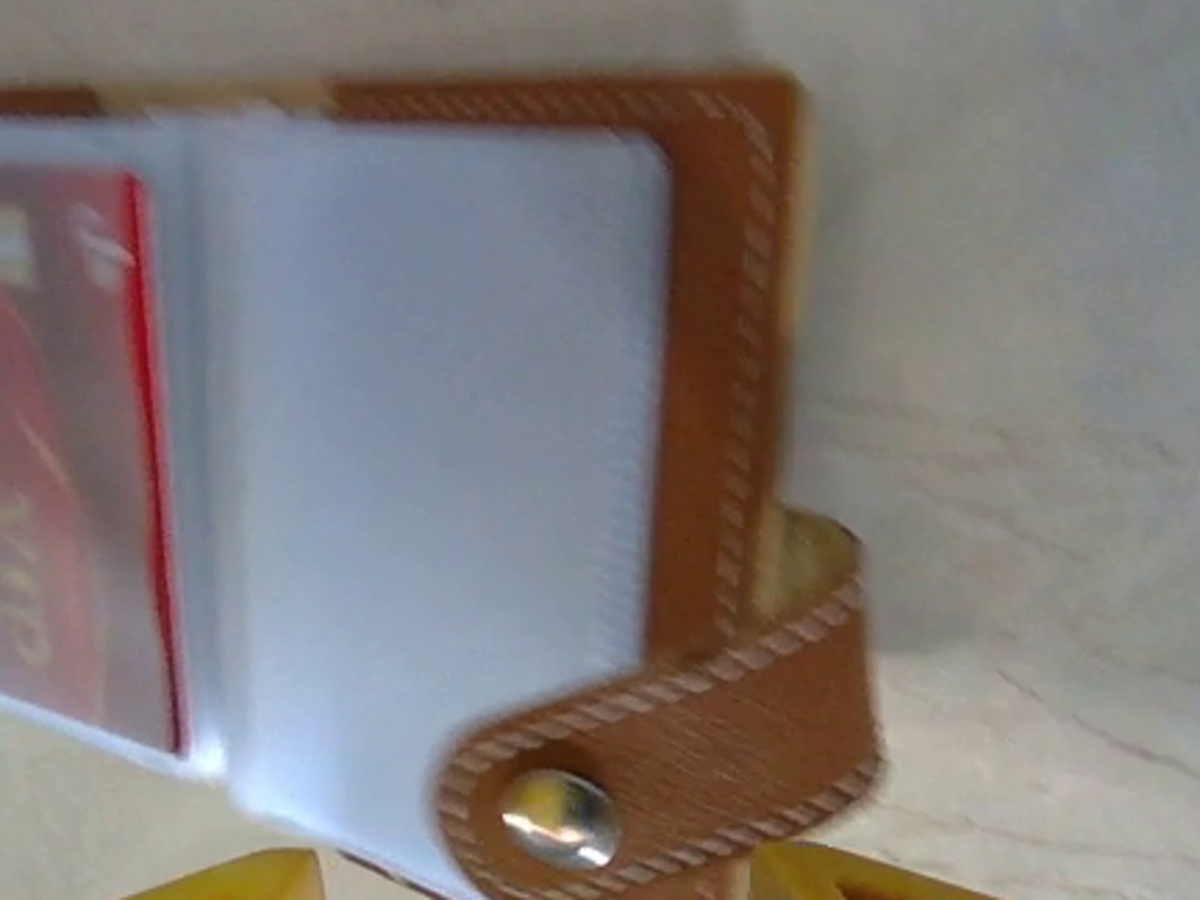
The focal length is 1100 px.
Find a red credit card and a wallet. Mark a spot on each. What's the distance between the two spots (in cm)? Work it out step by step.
Red credit card: pixel (18, 262), depth ≈ 15.1 cm
Wallet: pixel (334, 415), depth ≈ 13.2 cm
Gap in the image plane ≈ 5.3 cm
Depth gap = 15.1 - 13.2 = 1.9 cm
Straight-line distance = sqrt(gap in the image plane^2 + depth gap^2) = sqrt(5.3^2 + 1.9^2) = 5.6 cm
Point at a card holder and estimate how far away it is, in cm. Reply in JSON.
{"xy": [729, 740], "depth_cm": 9.9}
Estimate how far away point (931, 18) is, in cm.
9.9
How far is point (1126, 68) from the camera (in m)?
0.09
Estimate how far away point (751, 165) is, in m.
0.10
